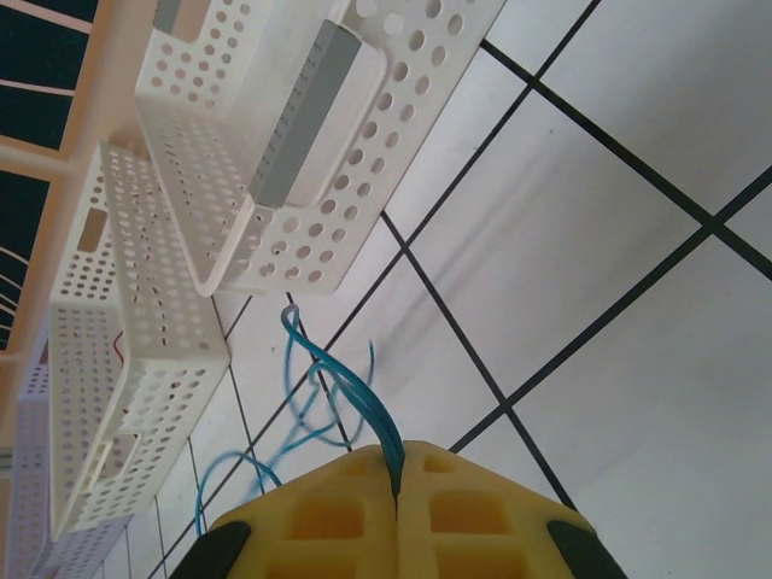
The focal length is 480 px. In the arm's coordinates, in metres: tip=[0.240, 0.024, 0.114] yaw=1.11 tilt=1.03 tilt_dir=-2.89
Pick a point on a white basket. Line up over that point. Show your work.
White basket: pixel (124, 300)
Spot straight below the gripper: (625, 441)
Offset right in the picture: about -0.325 m
Offset up in the picture: about 0.097 m
Picture right, in the arm's axes = (cos(yaw), sin(yaw)) = (cos(1.11), sin(1.11)) = (0.445, 0.896)
Picture up, in the arm's axes = (-sin(yaw), cos(yaw)) = (-0.896, 0.445)
Move = offset right * picture right + offset up * picture up = -0.325 * (0.445, 0.896) + 0.097 * (-0.896, 0.445) = (-0.232, -0.248) m
New position = tip + move = (0.240, 0.024) + (-0.232, -0.248) = (0.008, -0.224) m
Length of the move = sqrt((-0.232)^2 + (-0.248)^2) = 0.340 m
Lined up to begin with (within 0.02 m)? 0.340 >= 0.02, so no
